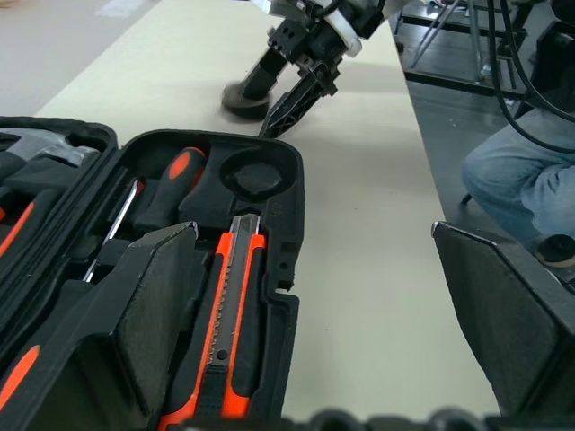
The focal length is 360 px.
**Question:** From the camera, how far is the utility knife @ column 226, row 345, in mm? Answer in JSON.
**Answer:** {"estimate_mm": 176}

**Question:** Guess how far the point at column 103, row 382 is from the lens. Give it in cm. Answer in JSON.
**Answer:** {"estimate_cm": 5.9}

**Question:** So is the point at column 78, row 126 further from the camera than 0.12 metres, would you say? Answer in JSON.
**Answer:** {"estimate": true}

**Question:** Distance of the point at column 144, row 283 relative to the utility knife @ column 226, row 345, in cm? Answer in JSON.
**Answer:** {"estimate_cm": 12.1}

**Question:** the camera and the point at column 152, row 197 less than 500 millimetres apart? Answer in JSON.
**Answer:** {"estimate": true}

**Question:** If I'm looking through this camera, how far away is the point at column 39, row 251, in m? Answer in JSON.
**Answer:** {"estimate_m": 0.199}

